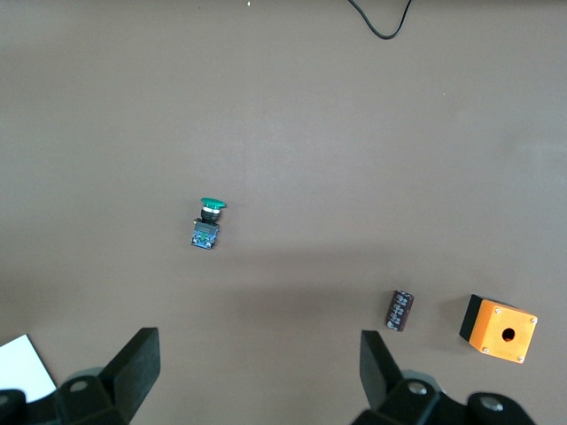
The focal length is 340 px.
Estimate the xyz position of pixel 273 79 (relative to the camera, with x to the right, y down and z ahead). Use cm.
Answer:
(-2.0, -22.0, 55.9)

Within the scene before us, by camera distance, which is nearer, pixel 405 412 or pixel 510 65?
pixel 405 412

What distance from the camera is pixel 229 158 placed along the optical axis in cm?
56.6

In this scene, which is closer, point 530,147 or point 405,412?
point 405,412

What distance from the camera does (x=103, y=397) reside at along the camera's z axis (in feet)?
0.340

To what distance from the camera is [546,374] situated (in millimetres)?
592

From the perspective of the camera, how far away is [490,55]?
0.559m

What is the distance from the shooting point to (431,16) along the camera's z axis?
1.820ft

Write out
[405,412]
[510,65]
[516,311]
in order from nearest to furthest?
[405,412] → [516,311] → [510,65]

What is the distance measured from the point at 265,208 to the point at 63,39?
0.428 m

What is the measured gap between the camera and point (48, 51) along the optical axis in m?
0.552

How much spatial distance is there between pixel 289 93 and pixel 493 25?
352 mm

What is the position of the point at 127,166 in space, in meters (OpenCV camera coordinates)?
(-0.263, -0.079, 0.565)

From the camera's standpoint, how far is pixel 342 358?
0.587 meters

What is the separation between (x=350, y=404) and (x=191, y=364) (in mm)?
283

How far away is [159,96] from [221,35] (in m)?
0.141

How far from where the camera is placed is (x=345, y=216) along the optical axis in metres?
0.573

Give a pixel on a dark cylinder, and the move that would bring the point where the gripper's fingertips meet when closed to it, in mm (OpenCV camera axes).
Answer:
(400, 310), offset (199, 98, 394)
